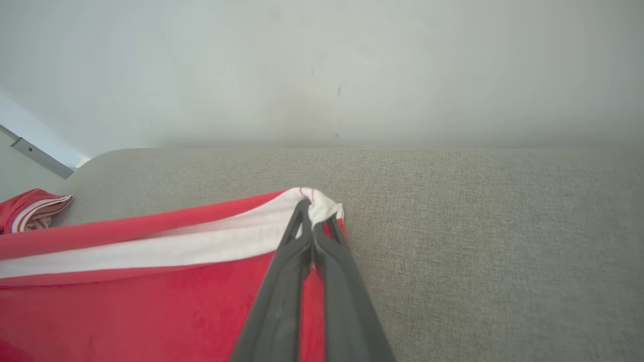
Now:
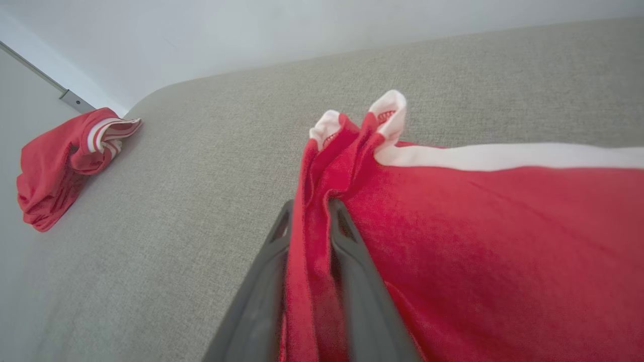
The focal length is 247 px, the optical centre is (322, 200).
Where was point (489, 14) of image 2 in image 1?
[368, 130]
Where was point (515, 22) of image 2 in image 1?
[387, 138]
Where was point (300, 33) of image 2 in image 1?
[225, 121]
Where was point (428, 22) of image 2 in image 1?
[324, 129]
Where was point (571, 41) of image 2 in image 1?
[374, 195]
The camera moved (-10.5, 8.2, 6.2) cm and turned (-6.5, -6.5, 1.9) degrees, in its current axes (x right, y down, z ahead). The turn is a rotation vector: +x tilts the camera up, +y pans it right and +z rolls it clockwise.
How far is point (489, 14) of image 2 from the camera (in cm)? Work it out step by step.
Same point in image 1: (368, 130)
Lens distortion: too large to triangulate
Depth ≈ 30.9 cm
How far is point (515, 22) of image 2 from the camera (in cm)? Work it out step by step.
Same point in image 1: (387, 138)
Lens distortion: too large to triangulate
Depth ≈ 30.5 cm
